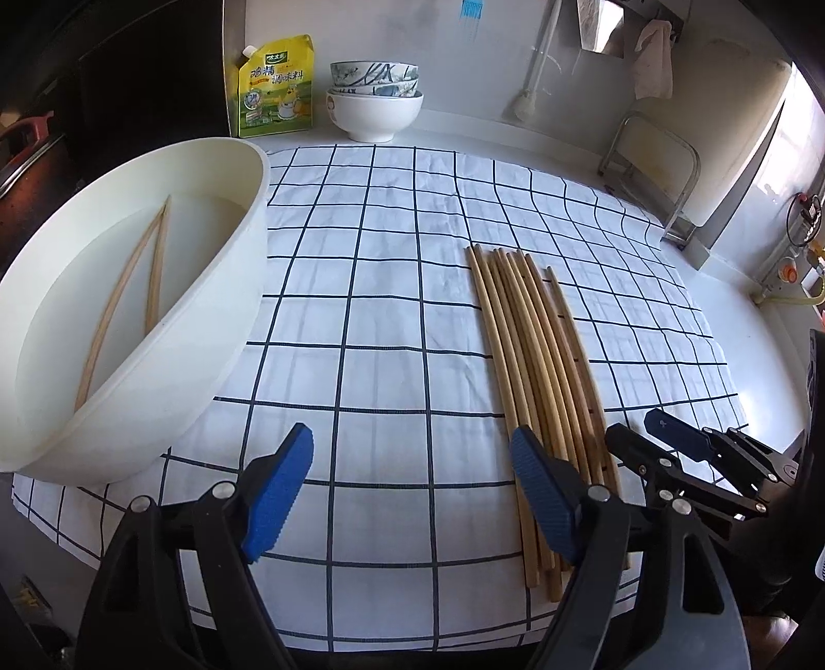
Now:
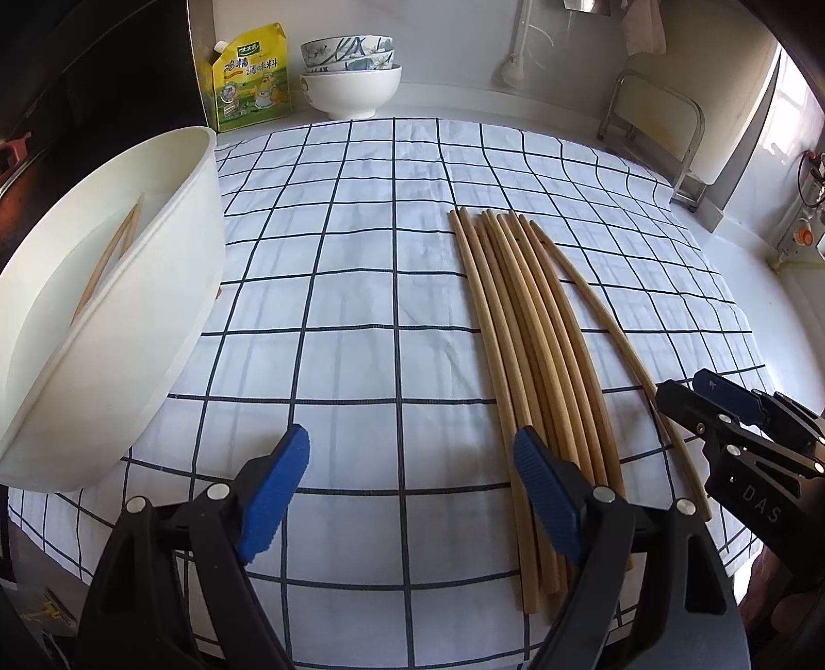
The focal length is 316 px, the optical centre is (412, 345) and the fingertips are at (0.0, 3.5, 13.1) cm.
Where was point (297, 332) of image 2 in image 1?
[337, 348]
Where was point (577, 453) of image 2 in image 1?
[567, 458]
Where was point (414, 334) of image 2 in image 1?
[439, 357]
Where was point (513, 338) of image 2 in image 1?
[519, 363]
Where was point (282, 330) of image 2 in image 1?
[323, 345]
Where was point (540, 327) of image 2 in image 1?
[540, 354]
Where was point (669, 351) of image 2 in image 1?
[647, 379]
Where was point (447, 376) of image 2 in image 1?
[466, 394]
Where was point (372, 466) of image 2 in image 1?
[405, 465]
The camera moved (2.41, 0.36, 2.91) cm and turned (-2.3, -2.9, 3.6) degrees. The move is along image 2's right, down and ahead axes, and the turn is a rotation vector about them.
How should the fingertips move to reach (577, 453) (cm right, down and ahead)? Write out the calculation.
In image 1: (567, 458)
Lens distortion: too large to triangulate
Depth by eye ~ 11.8 cm
Right of the camera ~ 7.2 cm
Down from the camera ~ 4.7 cm
From the fingertips = (right, down, depth) - fingertips = (7.2, 4.7, 11.8) - (0.0, 3.5, 13.1) = (7.2, 1.2, -1.3) cm
Between the fingers? no
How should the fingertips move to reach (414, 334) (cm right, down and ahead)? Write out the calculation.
In image 1: (439, 357)
Lens distortion: small
Corrected for the turn = (439, 357) rotated by (2.3, 2.9, -3.6) degrees = (455, 342)
Shift in x = 455 - 414 = 41 px
Pixels from centre = 455 - 412 = 43 px
Depth = (focal length * move right - pixels from centre * move ahead) / shift = (316 * 2.41 - 43 * 2.91) / 41 = (761.56 - 125.13) / 41 = 636.43 / 41 = 15.5 cm
Right of the camera = (x - centre x) * depth / focal length = (414 - 412) * 15.5 / 316 = 0.1 cm
Down from the camera = (y - centre y) * depth / focal length = (334 - 345) * 15.5 / 316 = -0.5 cm
From the fingertips = (right, down, depth) - fingertips = (0.1, -0.5, 15.5) - (0.0, 3.5, 13.1) = (0.1, -4.0, 2.4) cm
Between the fingers? no
